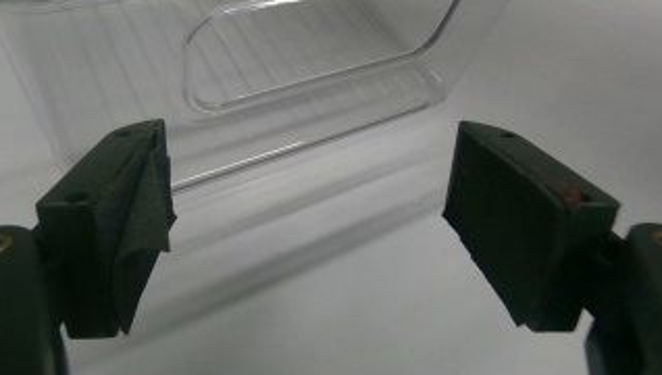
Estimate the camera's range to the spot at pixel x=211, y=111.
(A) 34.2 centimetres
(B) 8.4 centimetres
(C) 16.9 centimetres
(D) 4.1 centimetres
C
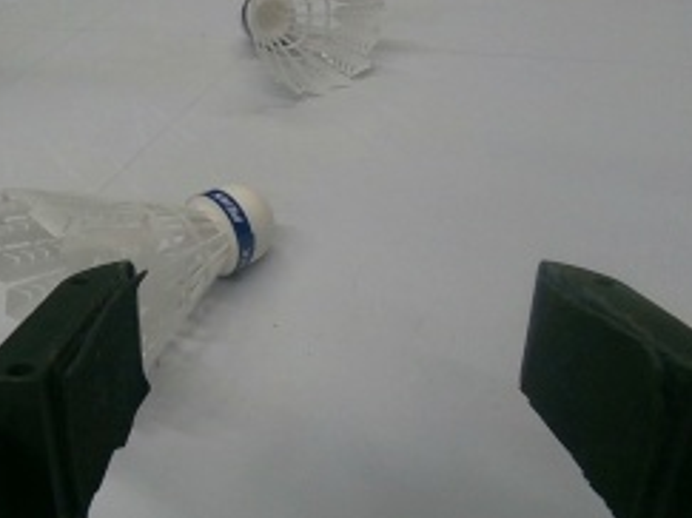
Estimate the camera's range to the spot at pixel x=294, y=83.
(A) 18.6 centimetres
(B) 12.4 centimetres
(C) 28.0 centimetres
C
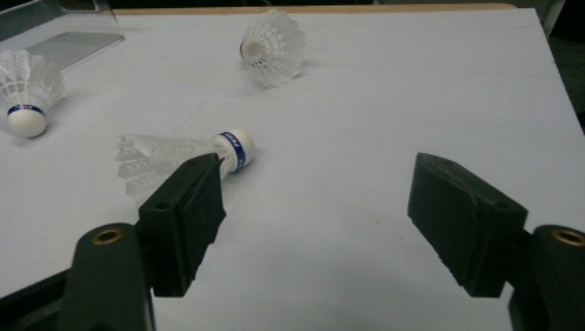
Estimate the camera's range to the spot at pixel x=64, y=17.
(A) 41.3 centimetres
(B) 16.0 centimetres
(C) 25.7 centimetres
A
